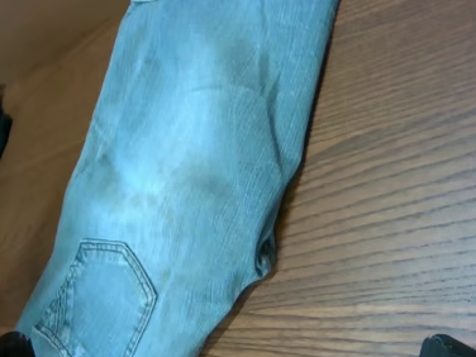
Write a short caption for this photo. A folded denim garment lies on a wood-grain surface.
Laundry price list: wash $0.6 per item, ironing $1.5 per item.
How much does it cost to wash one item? Washing one item costs $0.6.
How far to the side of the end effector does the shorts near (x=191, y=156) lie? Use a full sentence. Seen from the wrist camera, the shorts near (x=191, y=156) is offset from the fingertips by 0.032 metres to the left.
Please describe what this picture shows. A piece of faded clothing with a stitched pocket is laid out on a wooden-looking surface, with dark gripper tips showing at the bottom corners.
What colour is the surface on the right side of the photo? The surface is brown.
